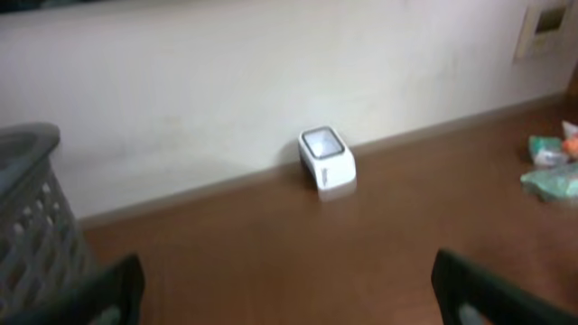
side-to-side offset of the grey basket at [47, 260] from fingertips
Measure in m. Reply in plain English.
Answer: My estimate is 0.216 metres left.
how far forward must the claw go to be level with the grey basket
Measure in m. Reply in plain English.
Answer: 0.123 metres forward.
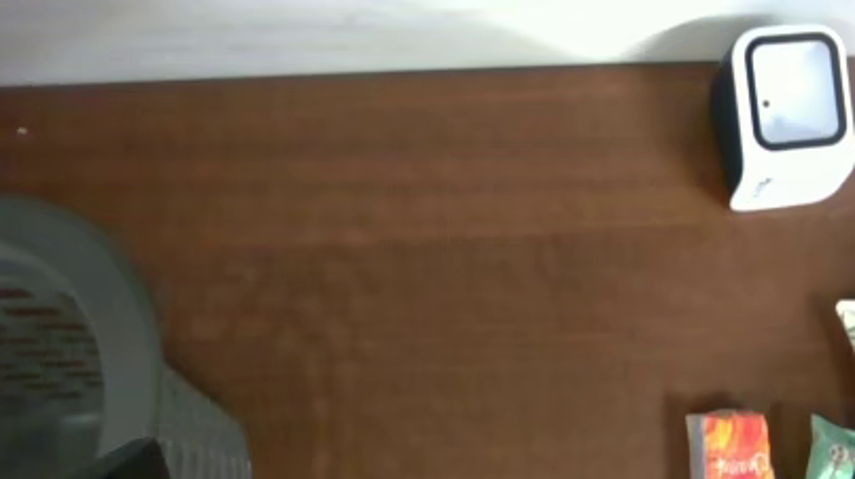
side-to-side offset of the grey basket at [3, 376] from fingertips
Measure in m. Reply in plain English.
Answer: My estimate is 0.289 metres left.
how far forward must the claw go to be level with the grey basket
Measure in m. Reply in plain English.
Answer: 0.238 metres forward.
